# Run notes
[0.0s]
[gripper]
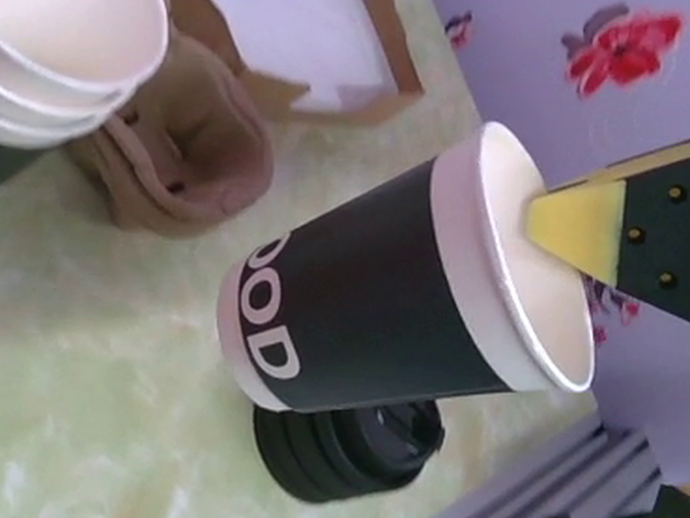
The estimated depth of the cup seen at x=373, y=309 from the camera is 22.5 cm.
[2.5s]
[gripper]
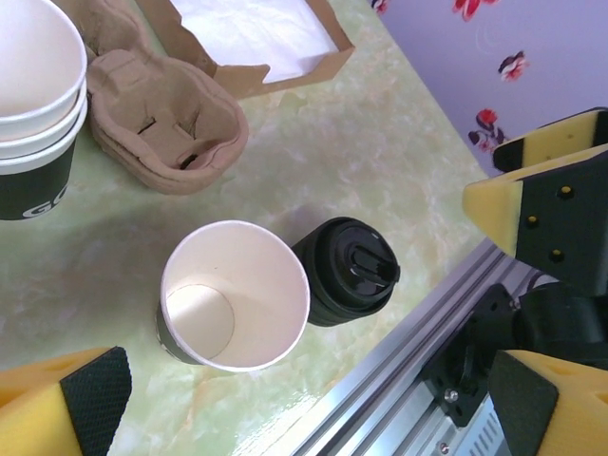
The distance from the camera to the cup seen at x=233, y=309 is 31.9 cm.
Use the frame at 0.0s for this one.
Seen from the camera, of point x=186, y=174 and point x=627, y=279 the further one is point x=186, y=174.
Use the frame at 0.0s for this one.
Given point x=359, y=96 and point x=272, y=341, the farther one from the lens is point x=359, y=96.
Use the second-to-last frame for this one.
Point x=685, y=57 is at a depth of 73.5 cm.
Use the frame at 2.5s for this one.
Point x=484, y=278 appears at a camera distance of 50.1 cm.
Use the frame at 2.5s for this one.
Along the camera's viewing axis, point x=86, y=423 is 7.7 cm out.
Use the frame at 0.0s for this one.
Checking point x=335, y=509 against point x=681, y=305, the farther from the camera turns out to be point x=335, y=509.
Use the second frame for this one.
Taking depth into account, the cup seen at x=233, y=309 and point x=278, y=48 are 31.0 cm apart.
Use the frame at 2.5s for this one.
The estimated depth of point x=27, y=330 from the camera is 24.7 cm.
